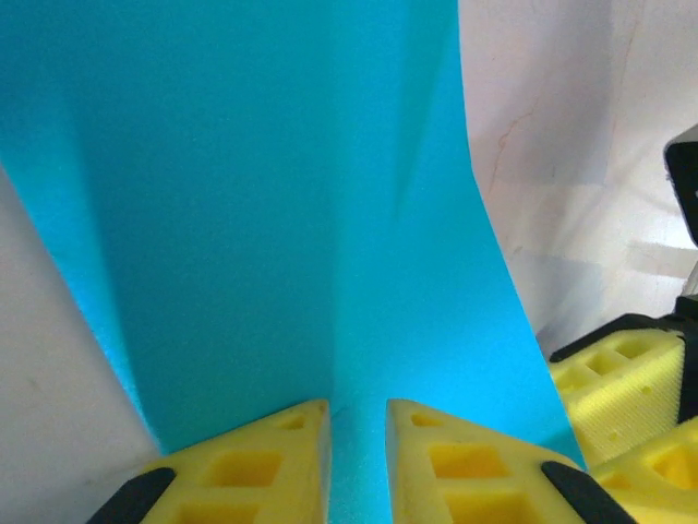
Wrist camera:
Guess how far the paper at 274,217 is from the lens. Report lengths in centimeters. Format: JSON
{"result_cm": 7.7}
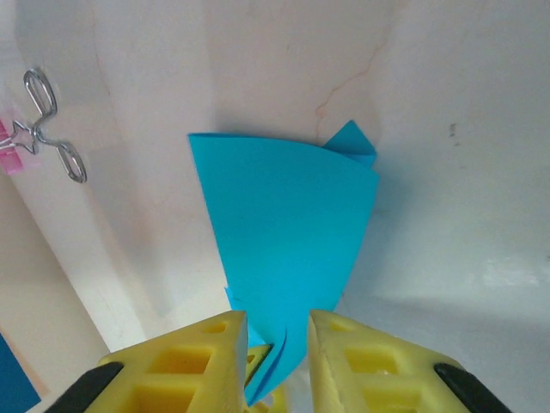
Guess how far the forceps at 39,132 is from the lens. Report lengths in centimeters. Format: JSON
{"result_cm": 36.3}
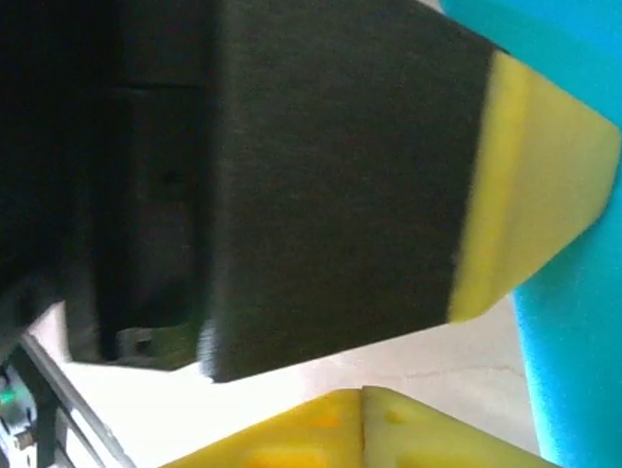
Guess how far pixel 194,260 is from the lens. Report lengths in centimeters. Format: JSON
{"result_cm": 7.8}
